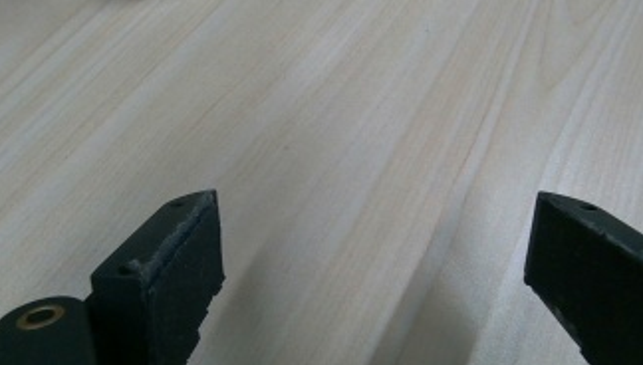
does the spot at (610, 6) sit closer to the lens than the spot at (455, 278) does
No.

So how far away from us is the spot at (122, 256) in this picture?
Around 6.9cm.

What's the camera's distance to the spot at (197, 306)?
Around 8.0cm.

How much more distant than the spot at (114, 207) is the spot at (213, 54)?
Around 2.5cm.

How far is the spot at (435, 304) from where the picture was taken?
Around 11.8cm.

